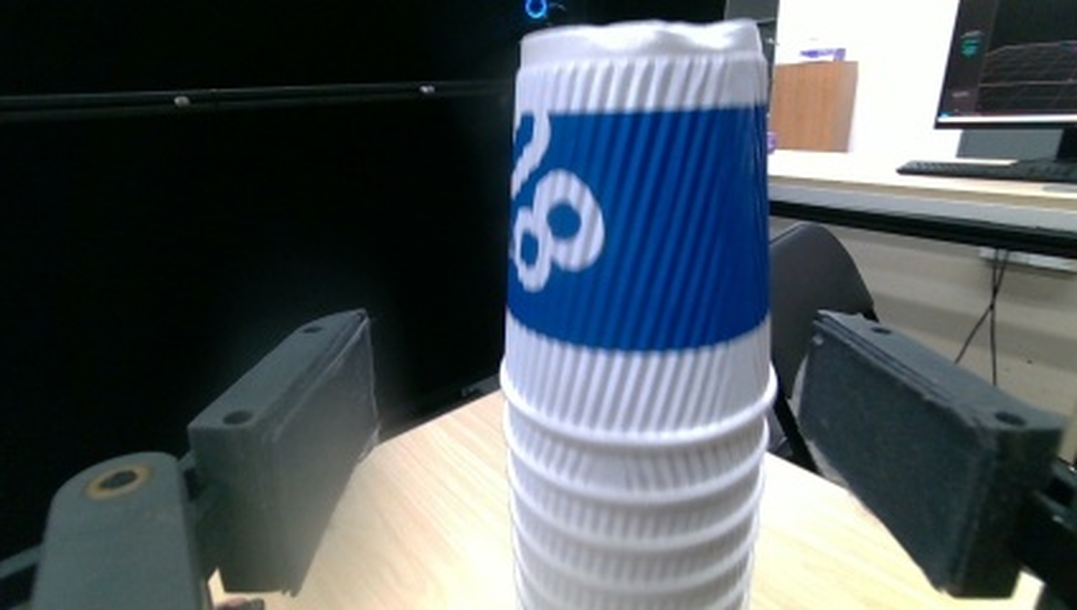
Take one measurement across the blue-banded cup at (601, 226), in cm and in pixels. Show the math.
True span ~ 6.2 cm
Opposite edges: (511, 226), (765, 226)
Span in the image = 765 - 511 = 254 px
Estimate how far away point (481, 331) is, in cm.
163.2
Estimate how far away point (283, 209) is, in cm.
119.1
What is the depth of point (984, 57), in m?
1.464
